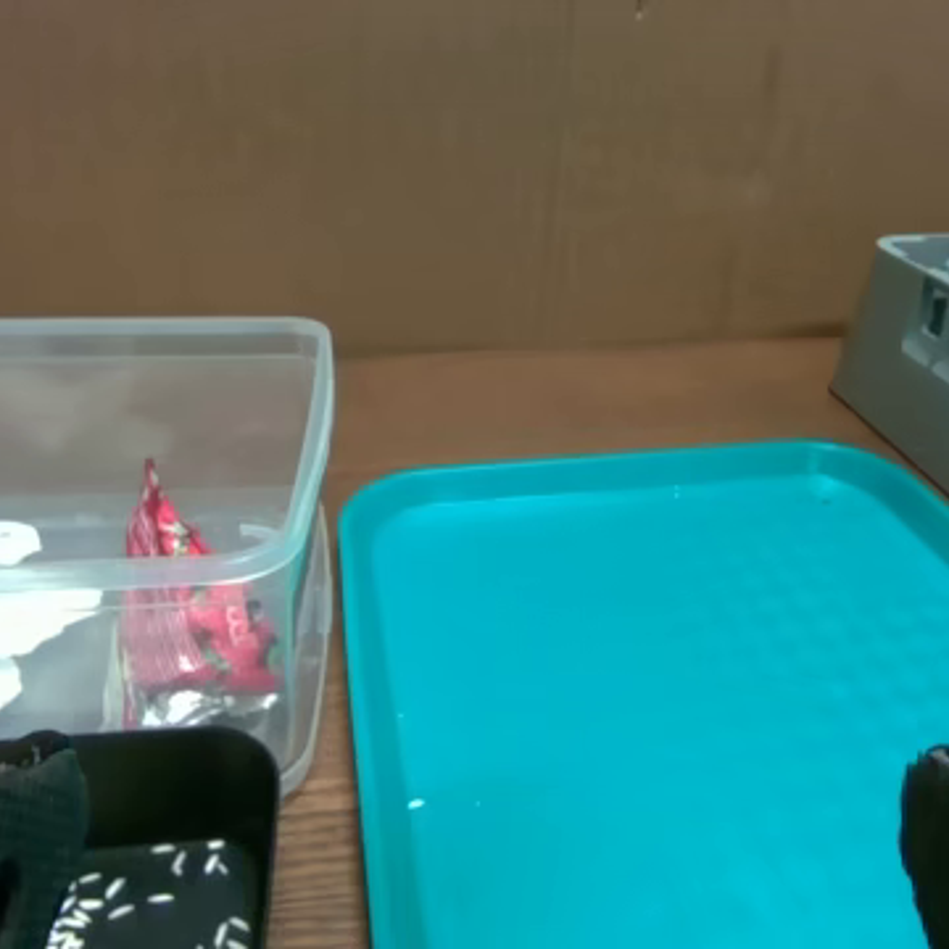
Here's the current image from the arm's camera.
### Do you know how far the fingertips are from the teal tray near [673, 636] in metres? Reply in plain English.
The separation between the fingertips and the teal tray measures 0.278 m.

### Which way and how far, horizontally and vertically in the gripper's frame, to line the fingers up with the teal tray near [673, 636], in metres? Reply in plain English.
To center the teal tray near [673, 636] on the tool axis, the gripper moves 0.074 m to the right and 0.147 m down.

